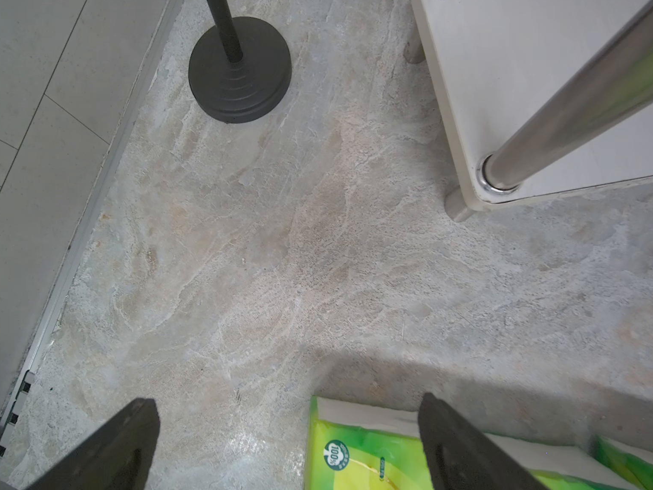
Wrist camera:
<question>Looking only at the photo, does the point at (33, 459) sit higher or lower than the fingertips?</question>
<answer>lower</answer>
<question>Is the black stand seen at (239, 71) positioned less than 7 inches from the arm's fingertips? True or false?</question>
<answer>false</answer>
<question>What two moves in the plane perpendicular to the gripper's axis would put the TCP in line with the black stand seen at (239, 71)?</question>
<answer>left 2.0 inches / up 4.1 inches</answer>
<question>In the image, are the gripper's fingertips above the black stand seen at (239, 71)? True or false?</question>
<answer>false</answer>
